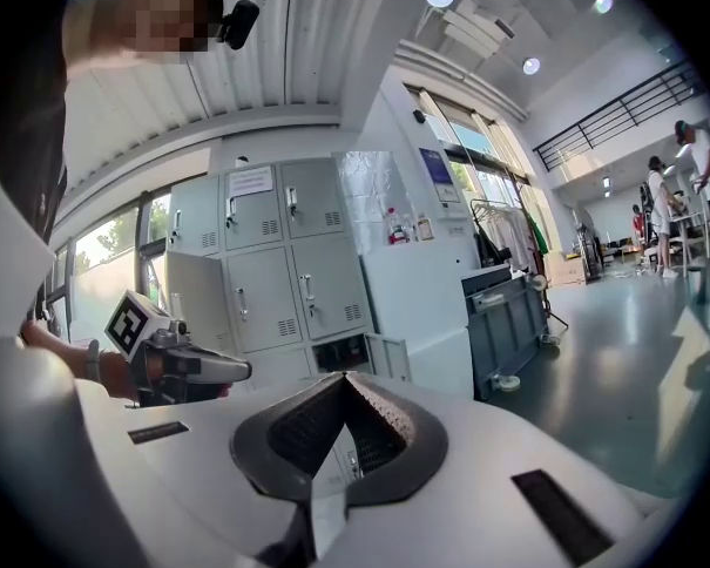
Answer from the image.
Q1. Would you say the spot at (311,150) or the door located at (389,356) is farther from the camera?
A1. The spot at (311,150) lies farther out.

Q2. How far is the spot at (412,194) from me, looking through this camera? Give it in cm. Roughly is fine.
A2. I'd estimate 151 cm.

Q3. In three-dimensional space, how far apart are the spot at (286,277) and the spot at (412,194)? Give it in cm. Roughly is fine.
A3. Roughly 139 cm in a straight line.

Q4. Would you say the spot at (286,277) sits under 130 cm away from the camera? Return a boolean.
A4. true

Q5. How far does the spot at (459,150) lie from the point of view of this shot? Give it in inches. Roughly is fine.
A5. About 92 in from the camera.

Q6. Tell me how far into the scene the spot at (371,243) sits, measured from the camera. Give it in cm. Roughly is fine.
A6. Looks like 93 cm.

